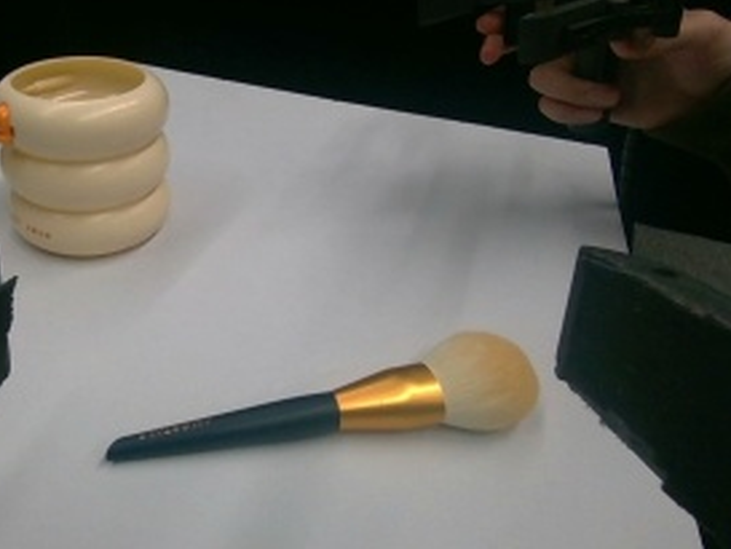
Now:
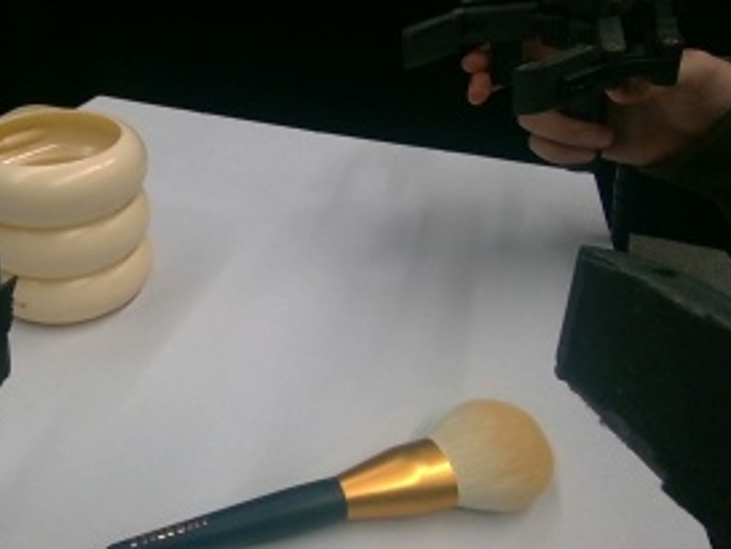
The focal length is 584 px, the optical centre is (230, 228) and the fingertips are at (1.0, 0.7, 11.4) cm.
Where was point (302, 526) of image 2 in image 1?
[298, 433]
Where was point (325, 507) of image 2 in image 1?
[320, 416]
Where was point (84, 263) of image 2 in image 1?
[106, 198]
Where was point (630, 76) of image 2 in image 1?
[634, 28]
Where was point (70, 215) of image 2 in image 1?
[95, 150]
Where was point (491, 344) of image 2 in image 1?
[490, 294]
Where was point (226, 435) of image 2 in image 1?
[232, 357]
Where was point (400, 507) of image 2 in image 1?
[390, 420]
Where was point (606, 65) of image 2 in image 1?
[610, 16]
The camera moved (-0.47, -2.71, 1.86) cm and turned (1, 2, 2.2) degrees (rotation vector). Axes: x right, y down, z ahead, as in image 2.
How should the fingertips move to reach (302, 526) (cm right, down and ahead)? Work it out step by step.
Same point in image 1: (298, 433)
Lens distortion: small
Corrected for the turn = (298, 433) rotated by (-1, -2, -2.2) degrees = (286, 441)
Parallax in y = 441 - 526 = -85 px
Pixels from centre = 441 - 228 = 213 px
Depth = (focal length · move down - pixels from centre · move ahead) / parallax = (584 · (-2.71) - 213 · 1.86) / (-85) = (-1582.64 - 396.18) / (-85) = -1978.82 / (-85) = 23.3 cm
Right of the camera = (x - centre x) · depth / focal length = (302 - 230) · 23.3 / 584 = 2.9 cm
Down from the camera = (y - centre y) · depth / focal length = (526 - 228) · 23.3 / 584 = 11.9 cm
From the fingertips = (right, down, depth) - fingertips = (2.9, 11.9, 23.3) - (1.0, 0.7, 11.4) = (1.9, 11.2, 11.9) cm
If I closed now, would that point be between the fingertips? no
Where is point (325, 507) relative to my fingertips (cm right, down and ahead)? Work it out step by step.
Same point in image 1: (320, 416)
Lens distortion: small
Corrected for the turn = (320, 416) rotated by (-1, -2, -2.2) degrees = (307, 423)
Parallax in y = 423 - 507 = -84 px
Pixels from centre = 423 - 228 = 195 px
Depth = (focal length · move down - pixels from centre · move ahead) / parallax = (584 · (-2.71) - 195 · 1.86) / (-84) = (-1582.64 - 362.7) / (-84) = -1945.34 / (-84) = 23.2 cm
Right of the camera = (x - centre x) · depth / focal length = (325 - 230) · 23.2 / 584 = 3.8 cm
Down from the camera = (y - centre y) · depth / focal length = (507 - 228) · 23.2 / 584 = 11.1 cm
From the fingertips = (right, down, depth) - fingertips = (3.8, 11.1, 23.2) - (1.0, 0.7, 11.4) = (2.8, 10.4, 11.8) cm
If I closed now, would that point be between the fingertips? no
